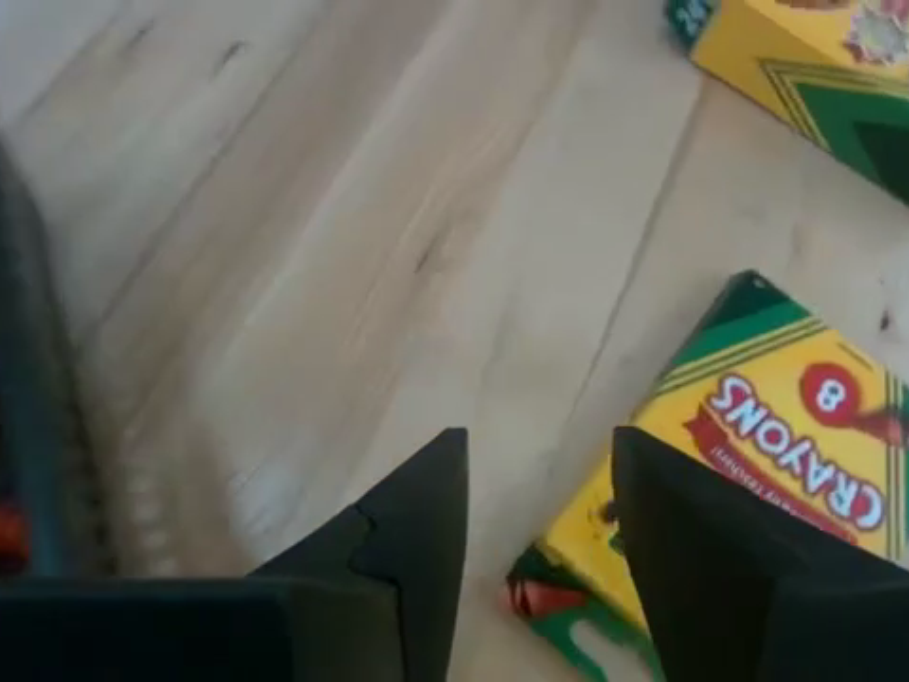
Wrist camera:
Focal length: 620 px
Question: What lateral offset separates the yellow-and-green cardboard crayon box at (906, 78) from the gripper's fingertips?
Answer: Right: 11.2 cm.

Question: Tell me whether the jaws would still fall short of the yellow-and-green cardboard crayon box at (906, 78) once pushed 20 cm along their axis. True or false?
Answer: False.

